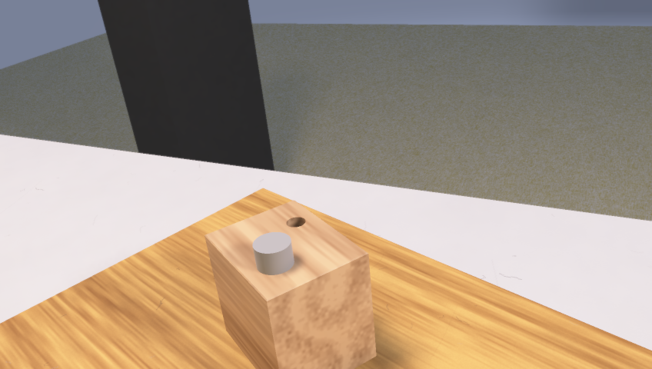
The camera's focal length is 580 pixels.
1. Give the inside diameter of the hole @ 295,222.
Approximately 1cm
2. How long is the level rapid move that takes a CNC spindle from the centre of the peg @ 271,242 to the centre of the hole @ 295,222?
Approximately 3cm
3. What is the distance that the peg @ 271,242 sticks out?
Approximately 1cm
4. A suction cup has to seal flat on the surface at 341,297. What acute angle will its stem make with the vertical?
Approximately 90 degrees
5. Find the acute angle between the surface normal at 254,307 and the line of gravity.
Approximately 90 degrees
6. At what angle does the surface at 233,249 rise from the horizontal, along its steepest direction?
Approximately 0 degrees
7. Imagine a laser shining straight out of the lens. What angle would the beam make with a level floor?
Approximately 27 degrees
